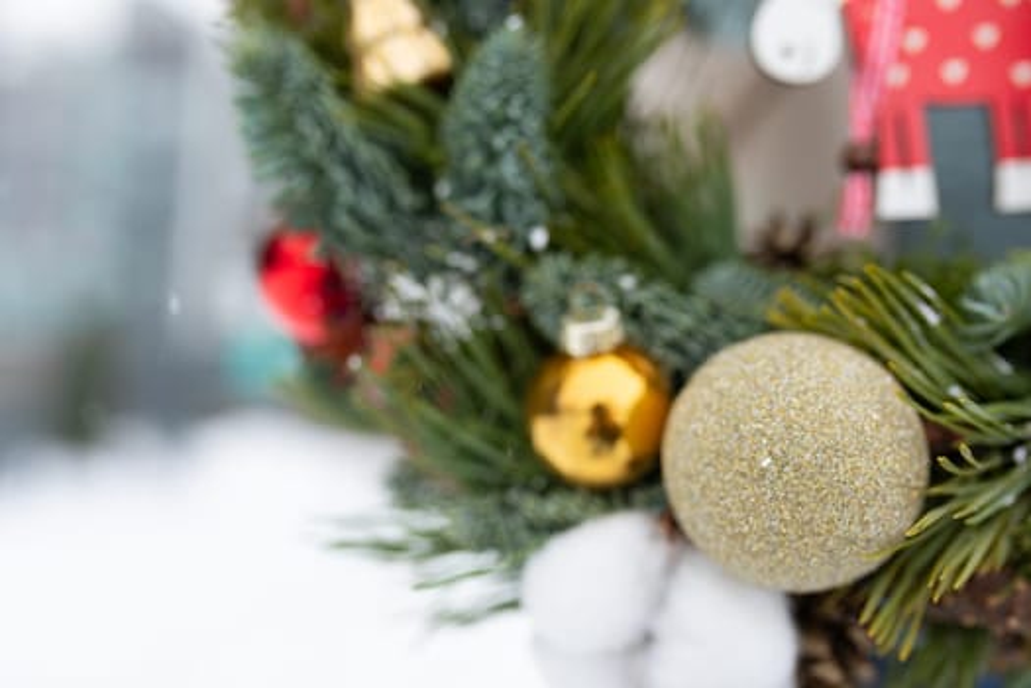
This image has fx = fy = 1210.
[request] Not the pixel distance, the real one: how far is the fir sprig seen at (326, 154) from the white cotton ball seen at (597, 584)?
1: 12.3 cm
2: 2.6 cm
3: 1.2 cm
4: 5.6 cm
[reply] 1
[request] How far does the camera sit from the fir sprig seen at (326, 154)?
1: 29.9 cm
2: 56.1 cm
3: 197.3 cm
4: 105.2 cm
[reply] 1
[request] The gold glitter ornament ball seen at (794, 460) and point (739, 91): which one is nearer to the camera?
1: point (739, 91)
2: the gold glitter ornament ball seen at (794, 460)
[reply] 2
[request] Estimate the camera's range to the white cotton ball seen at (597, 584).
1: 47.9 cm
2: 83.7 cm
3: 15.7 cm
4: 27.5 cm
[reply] 4
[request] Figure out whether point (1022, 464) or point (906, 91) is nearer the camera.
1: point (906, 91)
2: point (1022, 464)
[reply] 2
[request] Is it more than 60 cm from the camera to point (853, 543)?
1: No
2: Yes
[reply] 1
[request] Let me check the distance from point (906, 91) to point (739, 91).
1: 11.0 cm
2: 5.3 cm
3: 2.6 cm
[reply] 1
